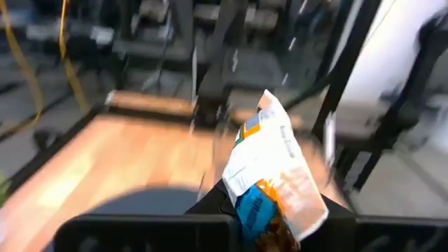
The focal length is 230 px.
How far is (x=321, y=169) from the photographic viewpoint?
643mm

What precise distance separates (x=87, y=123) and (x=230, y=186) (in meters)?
0.729

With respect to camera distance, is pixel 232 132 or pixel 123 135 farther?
pixel 232 132

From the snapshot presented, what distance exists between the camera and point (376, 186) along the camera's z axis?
187.7cm

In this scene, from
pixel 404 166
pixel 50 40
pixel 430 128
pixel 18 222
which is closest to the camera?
pixel 18 222

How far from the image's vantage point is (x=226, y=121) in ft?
2.518

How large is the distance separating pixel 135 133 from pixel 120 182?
0.200 meters

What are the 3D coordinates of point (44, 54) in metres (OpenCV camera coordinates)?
(-2.407, -0.982, 2.968)

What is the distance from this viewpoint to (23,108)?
2.120 m

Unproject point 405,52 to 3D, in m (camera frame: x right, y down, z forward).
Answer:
(2.100, -0.895, 2.631)

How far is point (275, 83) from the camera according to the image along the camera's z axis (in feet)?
3.419

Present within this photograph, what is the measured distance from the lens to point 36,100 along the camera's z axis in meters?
2.305

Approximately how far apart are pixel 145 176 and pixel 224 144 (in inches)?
9.81

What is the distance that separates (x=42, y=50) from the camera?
116.29 inches

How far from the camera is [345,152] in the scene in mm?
771

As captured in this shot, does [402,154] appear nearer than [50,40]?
No

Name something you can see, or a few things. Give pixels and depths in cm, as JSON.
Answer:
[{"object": "silvery bar", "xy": [275, 174], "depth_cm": 7.0}]

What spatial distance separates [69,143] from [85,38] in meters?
1.416
